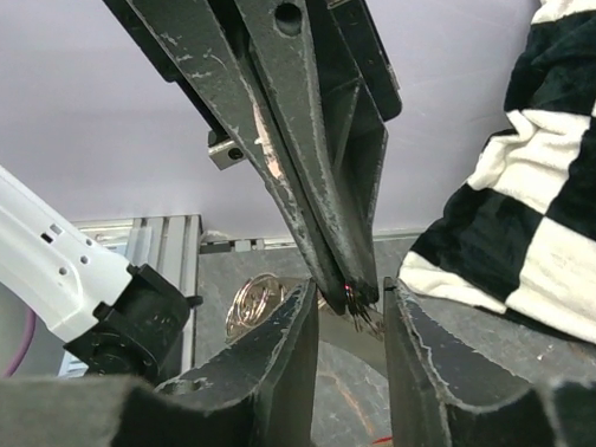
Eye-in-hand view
The picture puts the spot at 20,200 at a depth of 38.9 cm.
By my estimate, the spot at 504,37 is 64.8 cm from the camera.
The spot at 446,317 appears at a camera distance of 59.5 cm.
The vector from the spot at 396,134 to the spot at 446,317 has a length of 27.0 cm.
Along the camera's viewing axis, the spot at 321,237 is 14.5 cm out.
